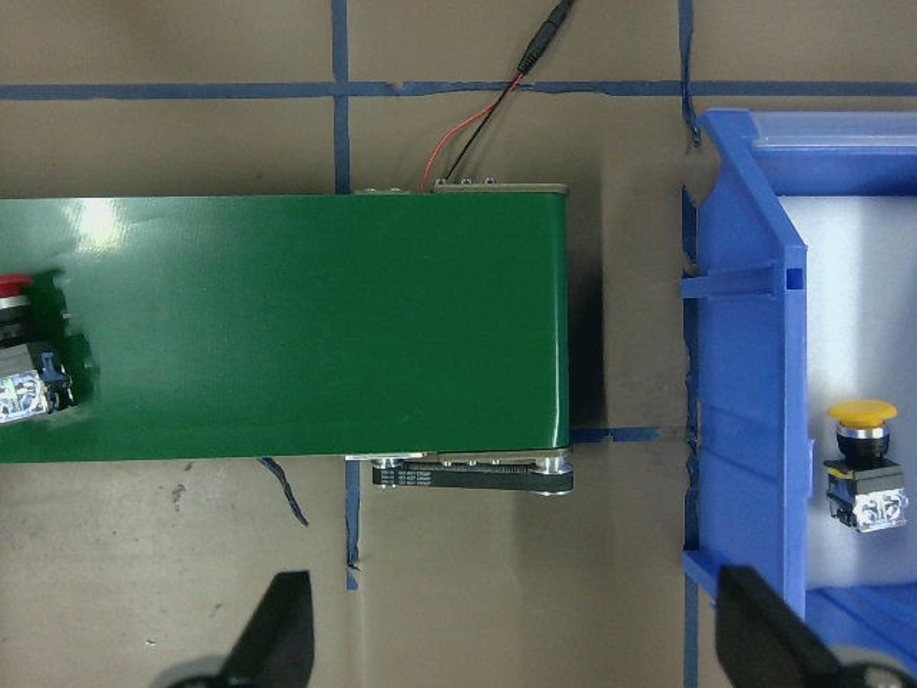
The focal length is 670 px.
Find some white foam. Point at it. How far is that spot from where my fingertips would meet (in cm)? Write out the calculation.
Where the fingertips would meet: at (510, 584), depth ≈ 16.0 cm
White foam: at (861, 240), depth ≈ 43.9 cm
Forward = object depth - fingertip depth = 43.9 - 16.0 = 27.9 cm
Right of the fingertips ≈ 25.2 cm
Down from the fingertips ≈ -12.6 cm
Total distance = sqrt(forward^2 + right^2 + down^2) = sqrt(27.9^2 + 25.2^2 + (-12.6)^2) = 39.7 cm
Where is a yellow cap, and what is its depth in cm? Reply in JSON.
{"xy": [861, 414], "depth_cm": 41.3}
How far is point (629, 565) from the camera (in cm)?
47.2
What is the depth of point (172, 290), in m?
0.380
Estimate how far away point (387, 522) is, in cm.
46.2
